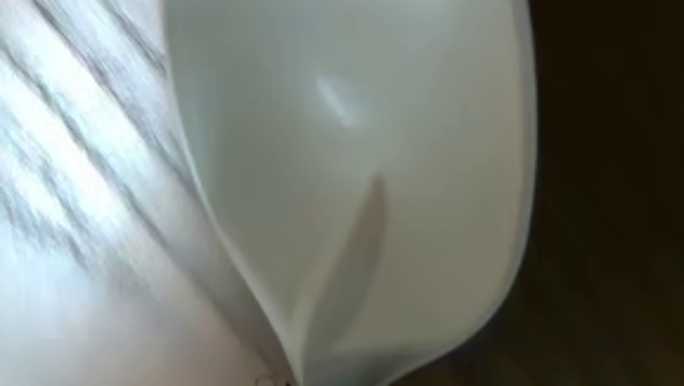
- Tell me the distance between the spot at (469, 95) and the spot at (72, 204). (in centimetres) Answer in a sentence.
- As the crow flies, the spot at (469, 95) to the spot at (72, 204) is 5.0cm.
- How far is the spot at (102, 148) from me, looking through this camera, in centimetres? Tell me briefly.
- The camera is separated from the spot at (102, 148) by 9.0cm.
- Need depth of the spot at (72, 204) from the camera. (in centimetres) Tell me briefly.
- The spot at (72, 204) appears at a camera distance of 9.4cm.
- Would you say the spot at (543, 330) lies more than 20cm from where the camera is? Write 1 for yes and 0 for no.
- 0
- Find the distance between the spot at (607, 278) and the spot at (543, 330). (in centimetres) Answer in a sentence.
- The Euclidean distance from the spot at (607, 278) to the spot at (543, 330) measures 1.1cm.
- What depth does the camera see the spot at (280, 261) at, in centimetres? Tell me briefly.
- The scene depth at the spot at (280, 261) is 9.6cm.
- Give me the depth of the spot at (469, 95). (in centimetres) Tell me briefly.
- Measured from the camera, the spot at (469, 95) is 8.6cm away.
